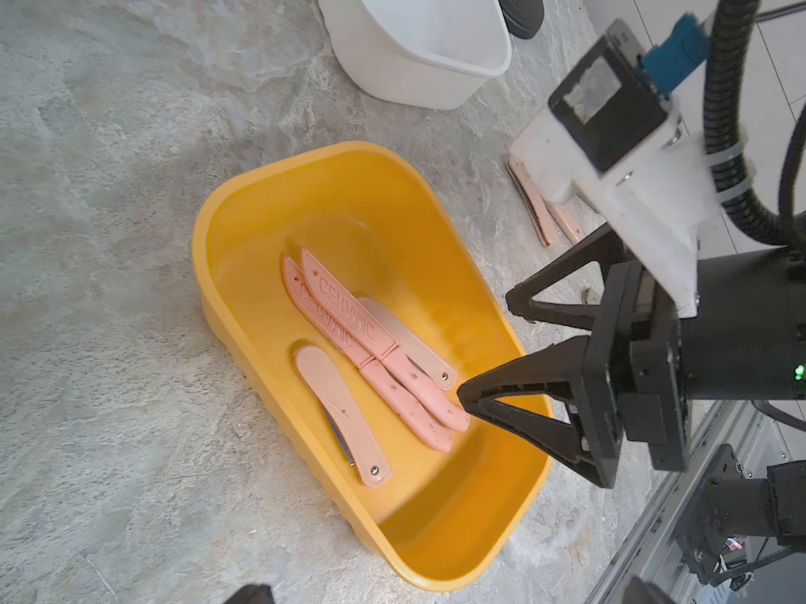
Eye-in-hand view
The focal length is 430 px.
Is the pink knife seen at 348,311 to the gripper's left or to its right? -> left
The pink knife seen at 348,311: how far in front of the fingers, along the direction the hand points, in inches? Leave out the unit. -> 8.1
